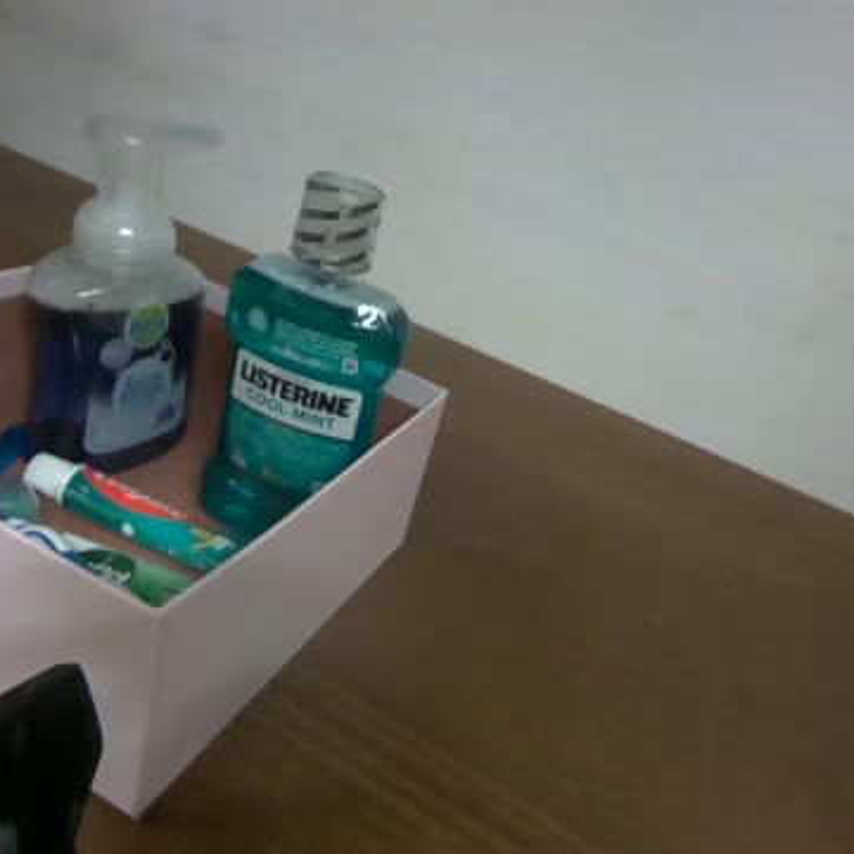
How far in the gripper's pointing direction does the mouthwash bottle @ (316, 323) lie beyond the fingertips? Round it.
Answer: Roughly 23 cm.
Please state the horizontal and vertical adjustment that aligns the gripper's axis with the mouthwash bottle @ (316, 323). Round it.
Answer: Shift 6 cm left and 2 cm down.
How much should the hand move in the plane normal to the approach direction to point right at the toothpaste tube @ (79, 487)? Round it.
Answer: Move the gripper 17 cm left and 10 cm down.
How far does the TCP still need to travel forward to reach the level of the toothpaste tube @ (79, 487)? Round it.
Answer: Around 23 cm to go.
